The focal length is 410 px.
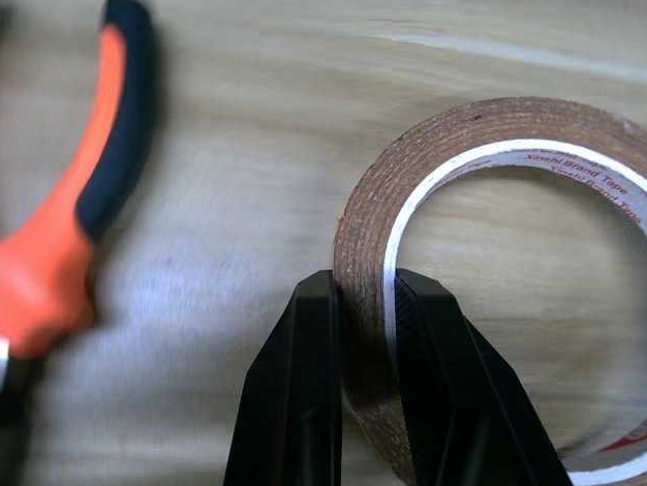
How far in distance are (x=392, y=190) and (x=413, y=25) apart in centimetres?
6.9

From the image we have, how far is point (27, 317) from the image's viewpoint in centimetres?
8.4

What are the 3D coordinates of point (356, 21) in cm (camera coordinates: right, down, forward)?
(1.0, -7.0, 12.8)

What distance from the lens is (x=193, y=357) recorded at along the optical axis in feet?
0.33

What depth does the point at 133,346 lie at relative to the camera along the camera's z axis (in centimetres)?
9.9

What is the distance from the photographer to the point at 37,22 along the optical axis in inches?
4.29

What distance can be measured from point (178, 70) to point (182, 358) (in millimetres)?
78

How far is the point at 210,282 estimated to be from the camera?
10.5 centimetres

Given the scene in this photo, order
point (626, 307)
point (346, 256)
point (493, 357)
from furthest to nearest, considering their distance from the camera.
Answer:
point (626, 307) → point (346, 256) → point (493, 357)

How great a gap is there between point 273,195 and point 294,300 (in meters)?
0.04

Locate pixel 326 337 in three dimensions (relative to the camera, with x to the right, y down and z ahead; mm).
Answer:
(0, 16, 68)

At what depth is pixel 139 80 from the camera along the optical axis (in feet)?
0.34

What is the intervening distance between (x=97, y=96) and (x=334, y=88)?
0.06m

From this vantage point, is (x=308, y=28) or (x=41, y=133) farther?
(x=308, y=28)

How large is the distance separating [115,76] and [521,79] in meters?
0.12

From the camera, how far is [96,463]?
0.09 m

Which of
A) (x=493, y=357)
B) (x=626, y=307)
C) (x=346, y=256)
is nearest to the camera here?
(x=493, y=357)

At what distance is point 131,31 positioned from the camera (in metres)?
0.10

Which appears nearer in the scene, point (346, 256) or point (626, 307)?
point (346, 256)

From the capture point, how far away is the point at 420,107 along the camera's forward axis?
0.405ft

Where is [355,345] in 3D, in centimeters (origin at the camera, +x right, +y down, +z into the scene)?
(0.7, 2.3, 9.0)

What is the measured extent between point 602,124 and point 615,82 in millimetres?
55
